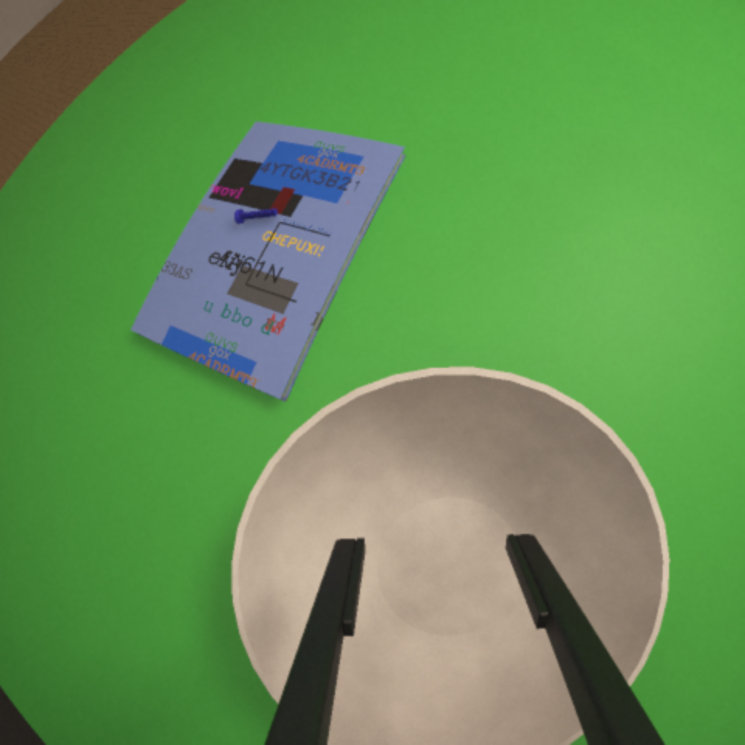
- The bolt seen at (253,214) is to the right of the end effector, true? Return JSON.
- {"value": false}
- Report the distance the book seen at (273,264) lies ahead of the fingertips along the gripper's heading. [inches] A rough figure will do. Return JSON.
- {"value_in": 5}
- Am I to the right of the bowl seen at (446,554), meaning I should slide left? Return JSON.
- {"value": false}
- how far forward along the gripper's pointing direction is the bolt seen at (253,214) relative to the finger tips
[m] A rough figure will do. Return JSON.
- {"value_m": 0.15}
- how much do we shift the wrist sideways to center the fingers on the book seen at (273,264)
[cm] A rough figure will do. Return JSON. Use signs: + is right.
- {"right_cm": -9}
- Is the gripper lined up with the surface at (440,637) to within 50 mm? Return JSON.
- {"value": false}
